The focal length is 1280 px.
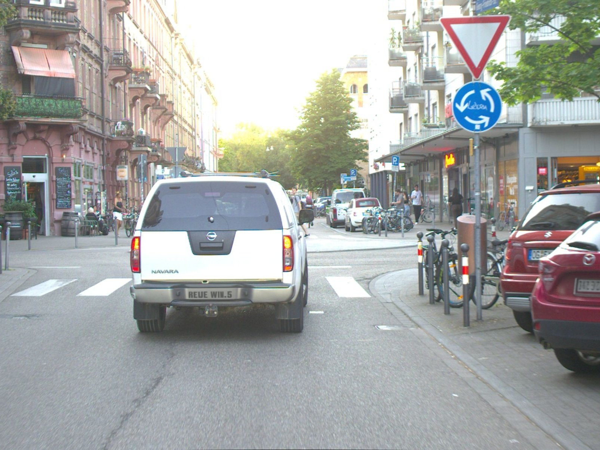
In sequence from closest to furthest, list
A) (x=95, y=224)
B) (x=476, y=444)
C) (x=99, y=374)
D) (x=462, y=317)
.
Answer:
1. (x=476, y=444)
2. (x=99, y=374)
3. (x=462, y=317)
4. (x=95, y=224)

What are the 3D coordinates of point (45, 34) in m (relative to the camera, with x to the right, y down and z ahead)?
(-9.75, -7.27, 49.21)

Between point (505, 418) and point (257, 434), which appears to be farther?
point (505, 418)

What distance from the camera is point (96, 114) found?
55255 mm

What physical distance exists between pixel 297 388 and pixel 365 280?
1229 cm

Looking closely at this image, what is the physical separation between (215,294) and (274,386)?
3042mm

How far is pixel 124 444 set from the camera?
7931mm

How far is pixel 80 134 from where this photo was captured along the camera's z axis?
5008 cm

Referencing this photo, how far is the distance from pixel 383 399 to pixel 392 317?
6521 mm

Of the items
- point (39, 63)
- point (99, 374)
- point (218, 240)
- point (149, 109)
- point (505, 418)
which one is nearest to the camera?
point (505, 418)

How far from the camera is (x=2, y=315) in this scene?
16.3m

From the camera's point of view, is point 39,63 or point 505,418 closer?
point 505,418

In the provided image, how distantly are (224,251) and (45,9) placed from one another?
37.2 metres

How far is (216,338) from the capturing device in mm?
13736

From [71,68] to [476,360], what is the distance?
130ft

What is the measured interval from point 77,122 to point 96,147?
5.82 metres

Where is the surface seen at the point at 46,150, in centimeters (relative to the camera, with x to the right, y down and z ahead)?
(-978, -287, 4953)

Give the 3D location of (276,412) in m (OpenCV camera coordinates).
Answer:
(-0.16, 1.32, 9.11)

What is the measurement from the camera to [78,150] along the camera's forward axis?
5029 centimetres

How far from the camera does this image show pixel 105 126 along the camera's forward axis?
56437mm

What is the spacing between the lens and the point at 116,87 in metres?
61.0

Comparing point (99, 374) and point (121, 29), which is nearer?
point (99, 374)

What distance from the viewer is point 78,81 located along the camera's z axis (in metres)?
49.2
